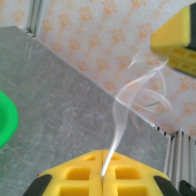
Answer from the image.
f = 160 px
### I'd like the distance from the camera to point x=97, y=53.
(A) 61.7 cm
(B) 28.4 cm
A

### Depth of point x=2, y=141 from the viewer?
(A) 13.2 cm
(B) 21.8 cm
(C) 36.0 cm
B

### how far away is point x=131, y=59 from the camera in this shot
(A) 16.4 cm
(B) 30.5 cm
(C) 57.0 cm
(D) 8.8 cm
C

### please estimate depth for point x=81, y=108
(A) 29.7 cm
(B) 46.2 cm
B

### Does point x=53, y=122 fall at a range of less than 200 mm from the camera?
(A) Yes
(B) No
B

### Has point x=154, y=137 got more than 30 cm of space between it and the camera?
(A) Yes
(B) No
A

